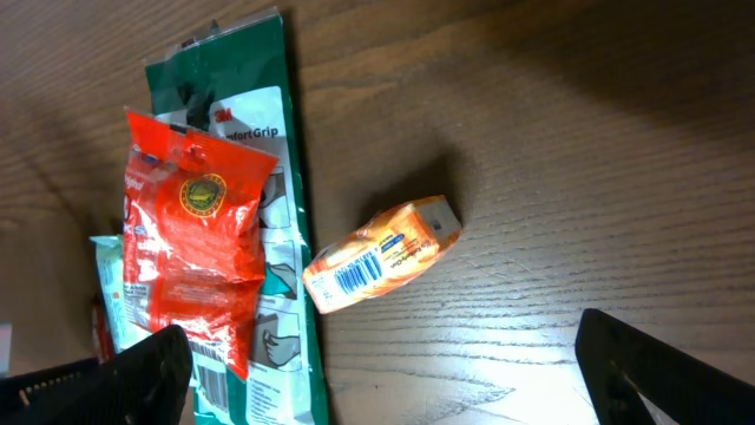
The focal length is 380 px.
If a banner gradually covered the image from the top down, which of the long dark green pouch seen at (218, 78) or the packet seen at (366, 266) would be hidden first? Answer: the long dark green pouch
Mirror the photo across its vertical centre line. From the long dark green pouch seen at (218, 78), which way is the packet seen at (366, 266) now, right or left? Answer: left
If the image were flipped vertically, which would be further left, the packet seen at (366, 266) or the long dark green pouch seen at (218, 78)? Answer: the long dark green pouch
